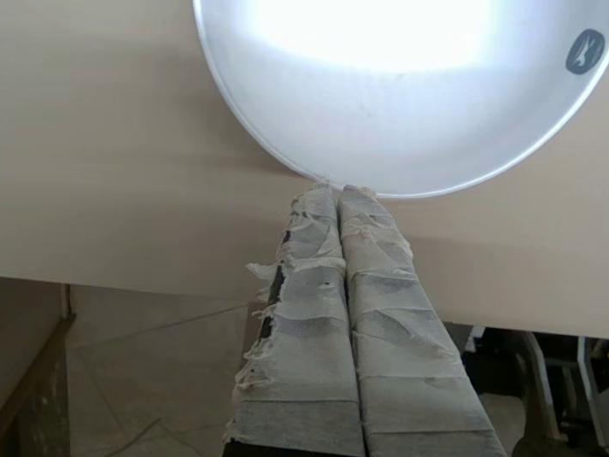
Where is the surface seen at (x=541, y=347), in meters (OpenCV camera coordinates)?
(0.450, 0.226, 1.062)

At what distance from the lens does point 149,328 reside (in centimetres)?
132.0

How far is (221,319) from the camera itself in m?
1.32

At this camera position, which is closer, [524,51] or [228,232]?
[524,51]

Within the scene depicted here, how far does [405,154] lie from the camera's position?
0.18m

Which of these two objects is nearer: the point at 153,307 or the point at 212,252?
the point at 212,252

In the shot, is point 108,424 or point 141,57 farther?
point 108,424

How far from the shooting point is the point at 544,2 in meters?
0.17

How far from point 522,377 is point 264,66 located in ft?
3.33

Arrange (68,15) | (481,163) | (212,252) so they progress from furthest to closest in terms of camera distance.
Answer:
1. (212,252)
2. (68,15)
3. (481,163)

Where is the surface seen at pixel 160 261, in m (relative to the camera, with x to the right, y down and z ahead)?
(-0.064, 0.015, 0.243)

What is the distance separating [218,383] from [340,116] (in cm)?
129.0

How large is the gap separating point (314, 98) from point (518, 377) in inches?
41.36

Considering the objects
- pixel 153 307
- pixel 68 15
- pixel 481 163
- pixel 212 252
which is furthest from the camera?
pixel 153 307

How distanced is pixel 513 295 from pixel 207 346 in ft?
3.83

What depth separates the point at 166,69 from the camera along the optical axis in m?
0.21

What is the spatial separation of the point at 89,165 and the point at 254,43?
93 millimetres

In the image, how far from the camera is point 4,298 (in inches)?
37.16

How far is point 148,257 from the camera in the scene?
0.794ft

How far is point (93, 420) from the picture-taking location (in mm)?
1417

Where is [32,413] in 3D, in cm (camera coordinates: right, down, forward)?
(-69.1, 46.9, 138.0)

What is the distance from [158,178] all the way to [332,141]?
0.09 meters

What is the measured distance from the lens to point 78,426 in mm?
1423
